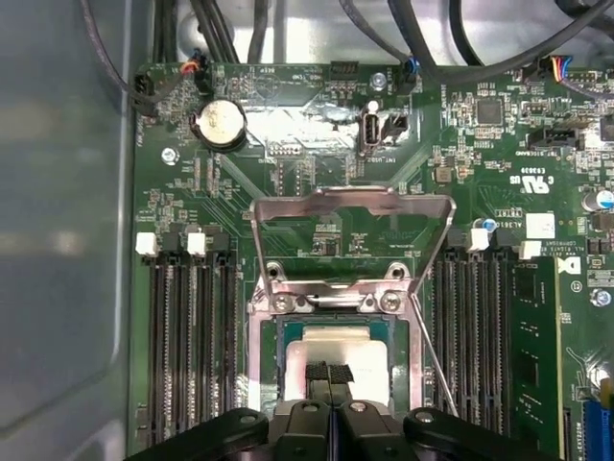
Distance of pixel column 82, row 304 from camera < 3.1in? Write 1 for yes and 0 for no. 0
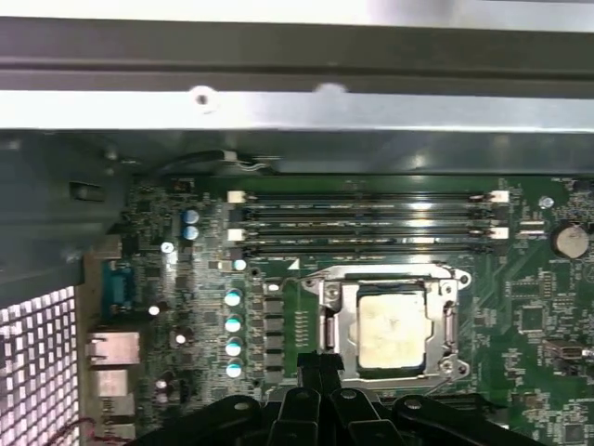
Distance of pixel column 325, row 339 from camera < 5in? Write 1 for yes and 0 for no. 0
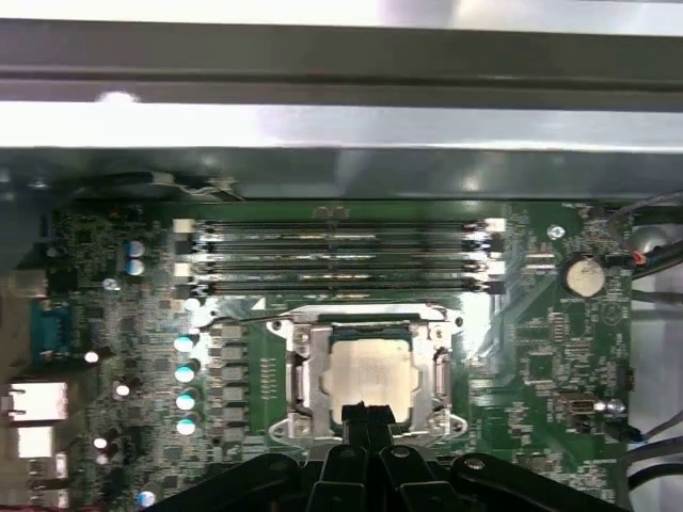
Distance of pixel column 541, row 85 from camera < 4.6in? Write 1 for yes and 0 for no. 1
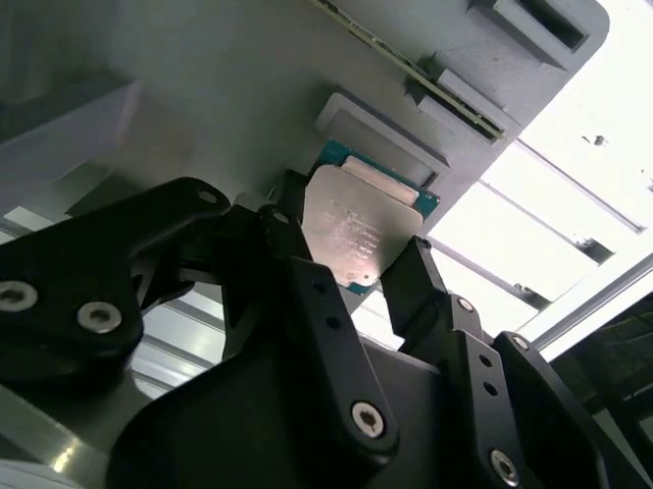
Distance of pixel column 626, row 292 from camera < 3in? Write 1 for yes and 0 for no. 0
